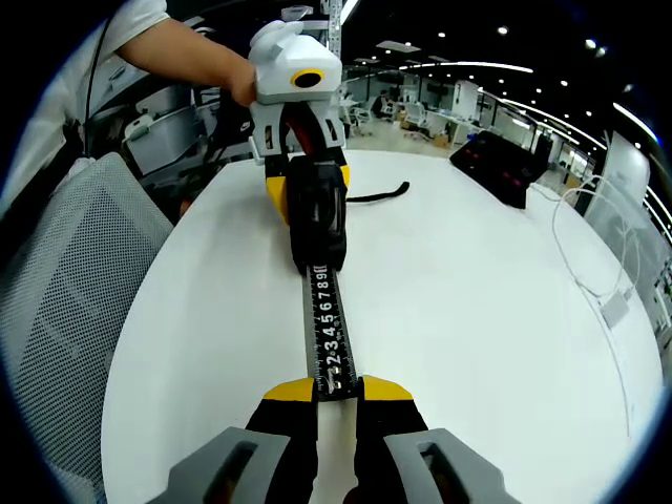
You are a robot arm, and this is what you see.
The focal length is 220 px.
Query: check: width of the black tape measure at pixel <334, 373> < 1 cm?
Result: Nope.
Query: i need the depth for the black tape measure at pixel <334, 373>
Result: 11.4 cm.
